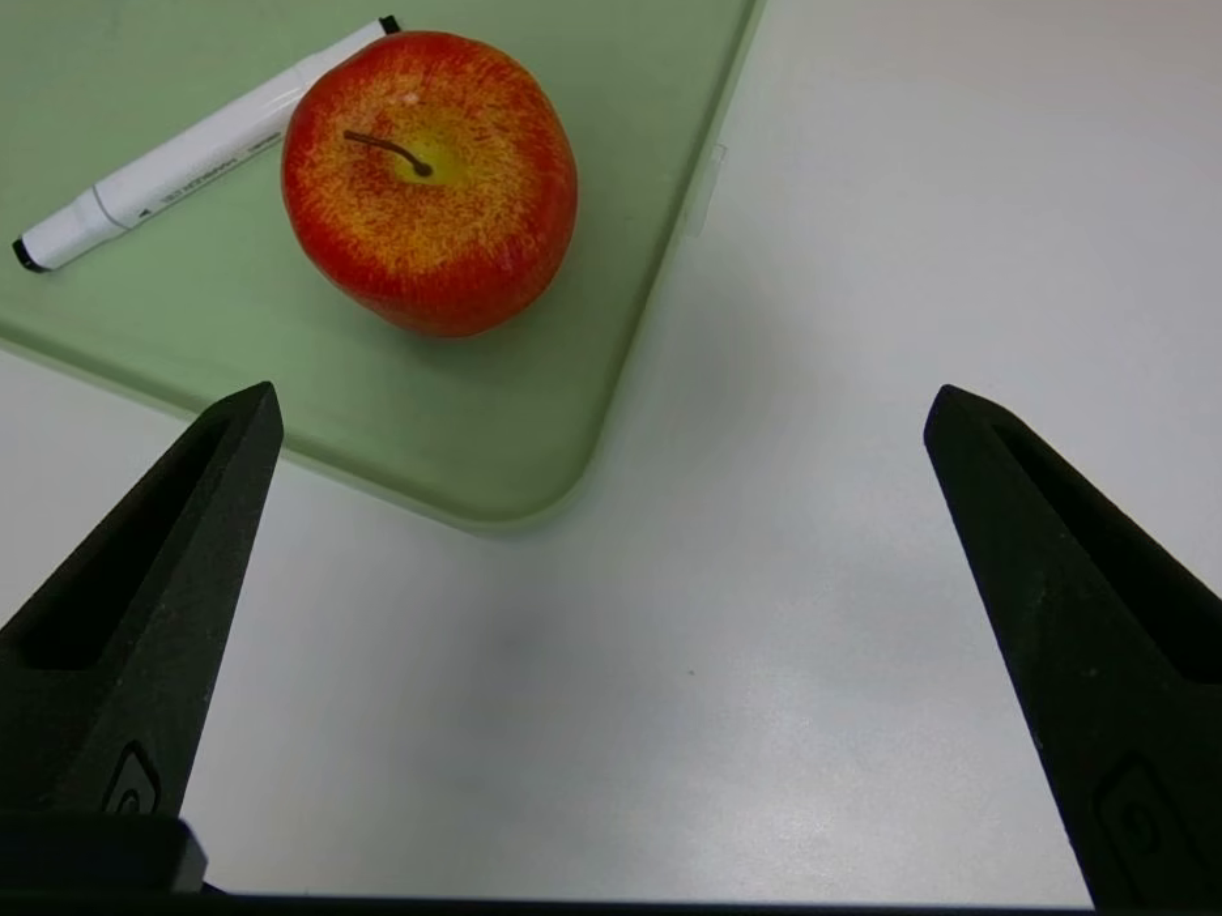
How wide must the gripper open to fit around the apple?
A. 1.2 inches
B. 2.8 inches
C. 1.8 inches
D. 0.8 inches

B.

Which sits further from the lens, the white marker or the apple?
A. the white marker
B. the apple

A.

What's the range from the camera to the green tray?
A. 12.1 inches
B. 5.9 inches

A.

